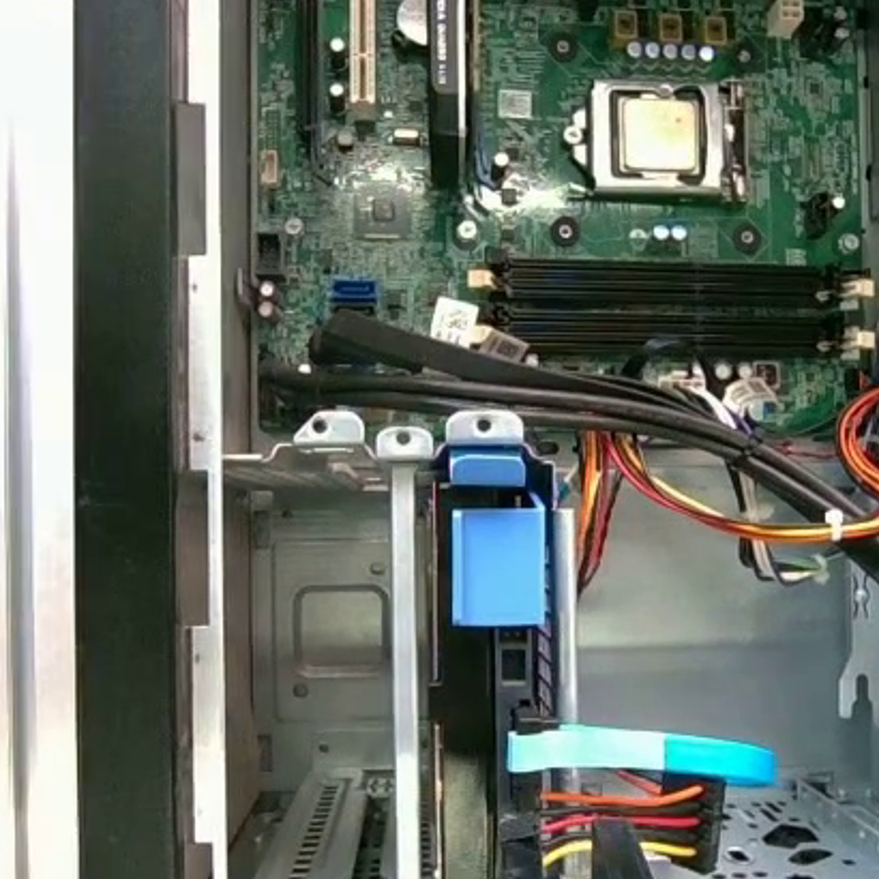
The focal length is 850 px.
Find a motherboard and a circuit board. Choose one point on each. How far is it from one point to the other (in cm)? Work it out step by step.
Motherboard: pixel (586, 181), depth ≈ 33.7 cm
Circuit board: pixel (352, 206), depth ≈ 32.7 cm
Difference in the image plane ≈ 9.2 cm
Depth difference = 33.7 - 32.7 = 1.0 cm
Total distance = √(difference in the image plane² + depth difference²) = √(9.2² + 1.0²) = 9.3 cm
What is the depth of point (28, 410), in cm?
16.7
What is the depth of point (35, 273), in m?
0.167
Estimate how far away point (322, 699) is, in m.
0.336
